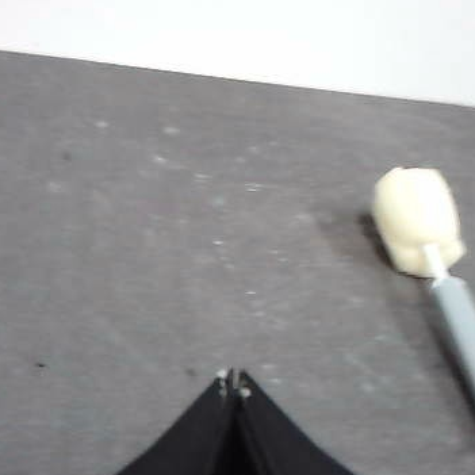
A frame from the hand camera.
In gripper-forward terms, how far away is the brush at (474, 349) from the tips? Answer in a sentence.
The approach-axis offset between the TCP and the brush at (474, 349) is 7.2 inches.
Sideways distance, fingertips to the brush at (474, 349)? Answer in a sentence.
The lateral move that lines the hand up with the brush at (474, 349) is 5.1 inches right.
